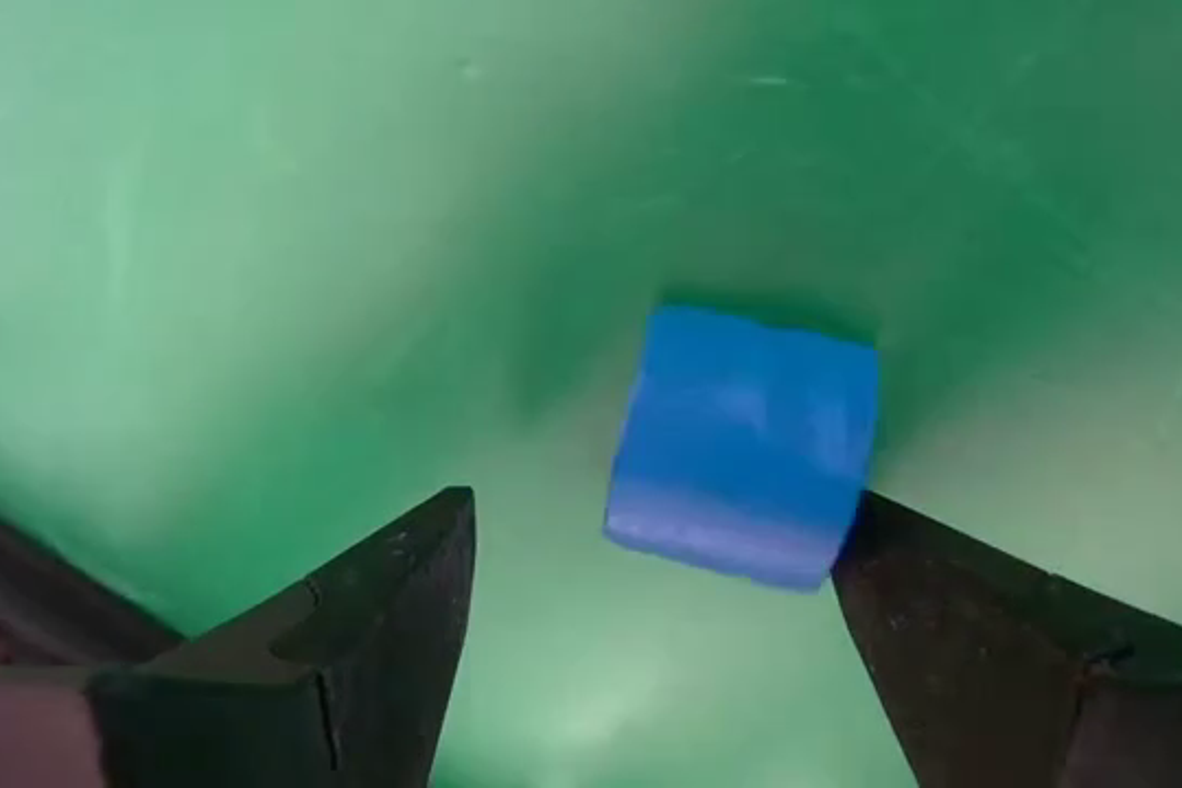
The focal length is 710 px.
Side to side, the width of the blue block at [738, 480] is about 1 inch.
